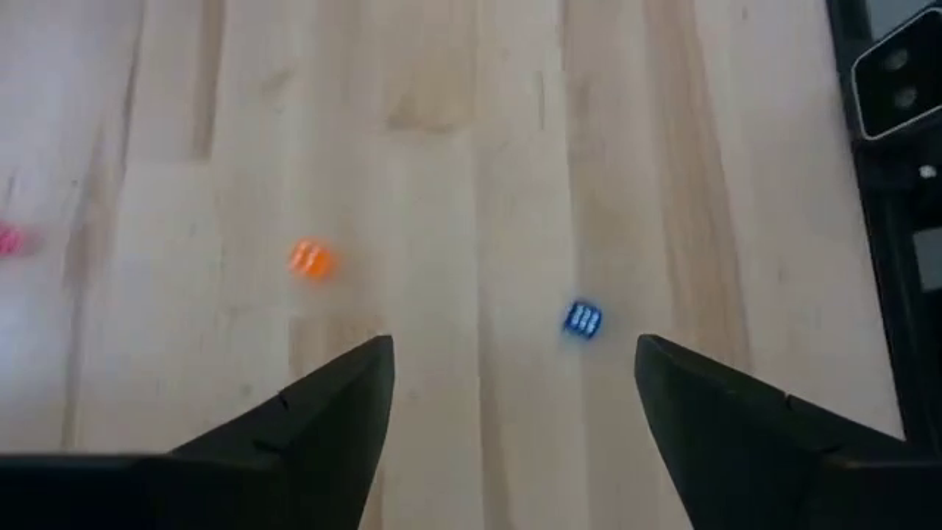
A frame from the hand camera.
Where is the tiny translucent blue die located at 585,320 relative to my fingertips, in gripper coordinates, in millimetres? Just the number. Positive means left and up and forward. [-40, -41, 101]
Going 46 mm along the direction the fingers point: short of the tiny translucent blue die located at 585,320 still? yep
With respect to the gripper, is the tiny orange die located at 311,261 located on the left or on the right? left
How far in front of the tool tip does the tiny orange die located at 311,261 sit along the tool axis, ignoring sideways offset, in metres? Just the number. 0.116
